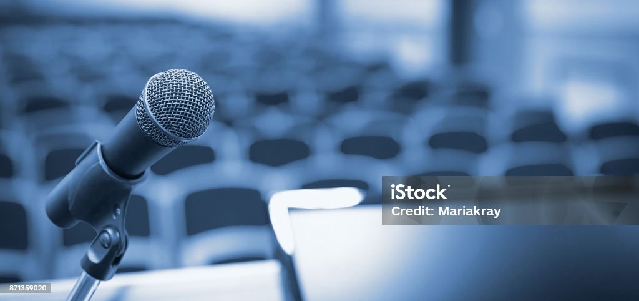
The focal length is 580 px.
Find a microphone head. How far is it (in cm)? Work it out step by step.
Position in the image: (175, 107)
Opposite edges: (145, 134), (204, 81)
Size in pixels = √((204 − 145)² + (134 − 81)²) = 79 px
True size ≈ 5.1 cm
Depth = focal length × true size ÷ size in pixels = 580 × 5.1 ÷ 79 = 37.4 cm
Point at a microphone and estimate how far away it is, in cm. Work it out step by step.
Position in the image: (133, 147)
Opposite edges: (54, 222), (204, 80)
Size in pixels = √((204 − 54)² + (222 − 80)²) = 207 px
True size ≈ 13.4 cm
Depth = focal length × true size ÷ size in pixels = 580 × 13.4 ÷ 207 = 37.5 cm
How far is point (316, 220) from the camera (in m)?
0.450
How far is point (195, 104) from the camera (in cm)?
37.9
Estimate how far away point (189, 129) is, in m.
0.374
